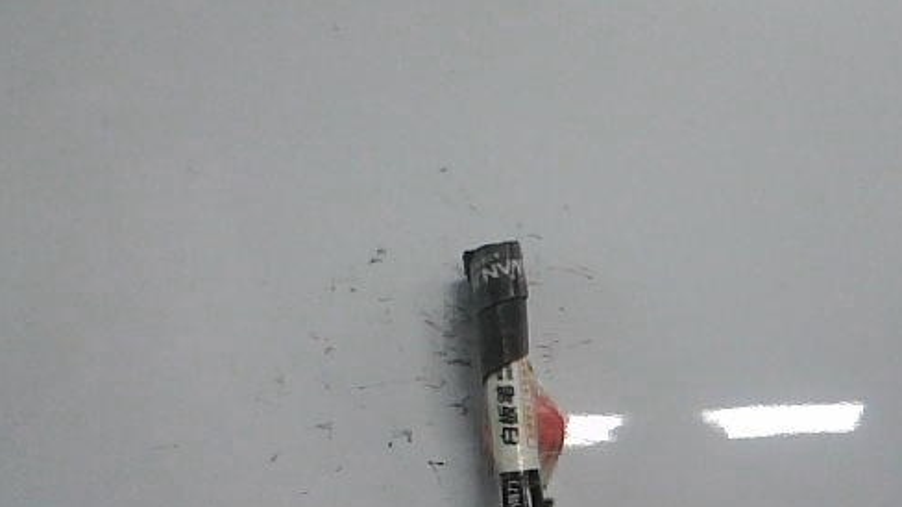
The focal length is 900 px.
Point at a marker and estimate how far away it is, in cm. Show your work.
Pixel: (494, 267)
Edge pixels: (486, 414), (534, 407)
Size in the image = sqrt((534 - 486)^2 + (414 - 407)^2) = 49 px
Real size ≈ 1.6 cm
Distance = focal length * real size / size in the image = 900 * 1.6 / 49 = 29.4 cm
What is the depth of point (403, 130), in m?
0.344
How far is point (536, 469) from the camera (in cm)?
30.7
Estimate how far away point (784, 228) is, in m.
0.344
